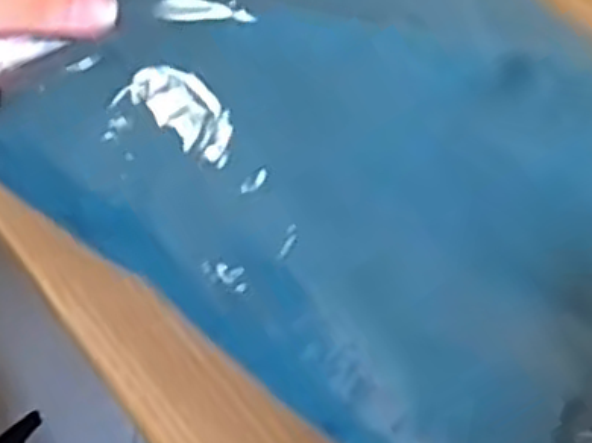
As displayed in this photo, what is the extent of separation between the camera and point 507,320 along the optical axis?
0.345 metres

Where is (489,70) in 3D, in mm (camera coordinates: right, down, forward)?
(68, -55, 370)

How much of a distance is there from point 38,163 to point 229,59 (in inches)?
2.91

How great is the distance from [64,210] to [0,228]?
0.188 feet

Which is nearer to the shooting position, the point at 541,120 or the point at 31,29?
the point at 31,29

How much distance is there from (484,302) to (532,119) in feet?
0.230

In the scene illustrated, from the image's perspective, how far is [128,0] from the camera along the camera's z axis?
34.5 centimetres

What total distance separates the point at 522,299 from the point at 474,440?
0.050 meters

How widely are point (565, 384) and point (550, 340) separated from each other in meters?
0.014

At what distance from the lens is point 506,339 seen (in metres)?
0.343

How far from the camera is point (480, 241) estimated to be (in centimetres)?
35.2

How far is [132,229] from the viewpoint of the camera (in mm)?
329

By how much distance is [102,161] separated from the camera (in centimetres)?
32.6

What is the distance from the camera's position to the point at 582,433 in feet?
1.101

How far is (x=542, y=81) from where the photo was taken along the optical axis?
377 millimetres

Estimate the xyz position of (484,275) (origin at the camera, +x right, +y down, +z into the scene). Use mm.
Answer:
(60, 17, 348)

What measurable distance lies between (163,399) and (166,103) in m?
0.117

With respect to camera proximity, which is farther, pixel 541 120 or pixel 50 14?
pixel 541 120

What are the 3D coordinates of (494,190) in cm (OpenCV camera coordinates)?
(6.6, -1.2, 35.8)

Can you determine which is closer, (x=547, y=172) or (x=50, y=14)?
(x=50, y=14)

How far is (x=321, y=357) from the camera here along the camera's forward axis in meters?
0.330
